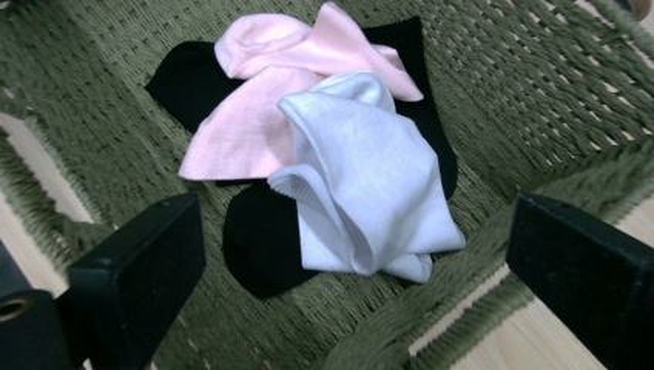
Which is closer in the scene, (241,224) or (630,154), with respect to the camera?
(630,154)

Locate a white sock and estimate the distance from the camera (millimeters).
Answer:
(370, 178), 208 millimeters

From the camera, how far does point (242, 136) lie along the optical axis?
228mm

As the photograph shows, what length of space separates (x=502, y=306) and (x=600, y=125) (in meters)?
0.130

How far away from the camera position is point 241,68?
0.242 meters

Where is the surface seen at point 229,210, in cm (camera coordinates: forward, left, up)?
(24.5, 7.1, -1.9)

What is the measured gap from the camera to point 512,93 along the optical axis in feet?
0.743

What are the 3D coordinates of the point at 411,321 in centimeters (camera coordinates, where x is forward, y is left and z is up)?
(18.4, -4.7, -7.5)

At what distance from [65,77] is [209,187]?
15.2 centimetres

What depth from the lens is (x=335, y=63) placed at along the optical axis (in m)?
0.239

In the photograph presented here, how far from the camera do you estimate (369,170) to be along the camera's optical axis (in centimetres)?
20.9

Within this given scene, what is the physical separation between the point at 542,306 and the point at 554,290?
0.205m

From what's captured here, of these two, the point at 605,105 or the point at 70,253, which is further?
the point at 605,105

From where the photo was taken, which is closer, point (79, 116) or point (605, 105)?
point (605, 105)

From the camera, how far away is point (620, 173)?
0.160 m

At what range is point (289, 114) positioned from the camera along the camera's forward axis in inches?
7.81

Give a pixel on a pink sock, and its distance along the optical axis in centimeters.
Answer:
(255, 131), 23.1 centimeters

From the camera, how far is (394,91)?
0.793 ft

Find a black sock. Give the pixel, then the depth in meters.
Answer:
(262, 238), 0.240 meters

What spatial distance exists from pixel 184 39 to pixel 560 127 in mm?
285
